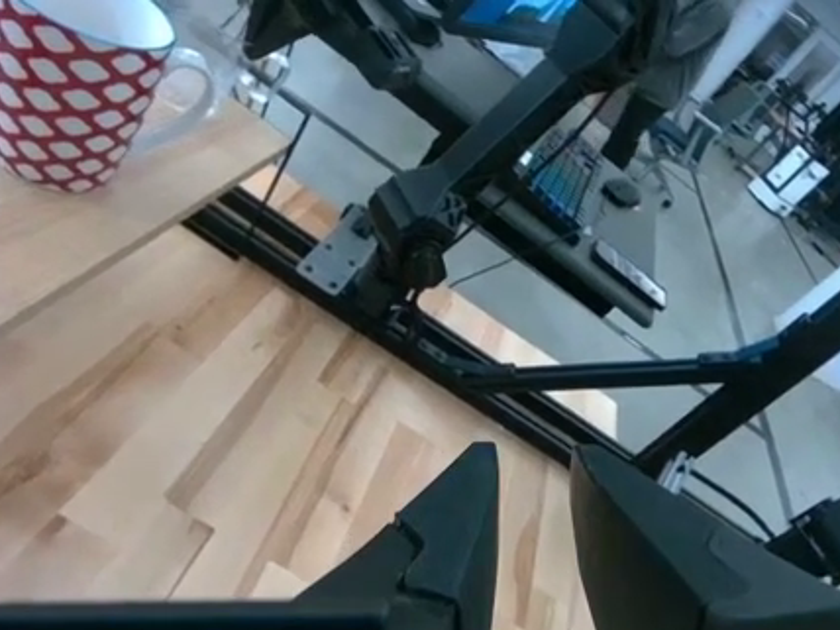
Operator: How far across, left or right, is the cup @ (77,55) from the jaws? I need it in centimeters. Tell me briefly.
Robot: Should be 21.1 centimetres left.
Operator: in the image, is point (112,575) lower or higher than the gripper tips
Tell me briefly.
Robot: In the image, point (112,575) appears lower than the gripper tips.
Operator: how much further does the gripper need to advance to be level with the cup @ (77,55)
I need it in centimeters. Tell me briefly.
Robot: About 24.9 centimetres along the axis.
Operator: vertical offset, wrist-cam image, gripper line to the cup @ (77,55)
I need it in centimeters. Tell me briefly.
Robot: Around 9.1 centimetres up, I think.
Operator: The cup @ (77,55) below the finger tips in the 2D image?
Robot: No.
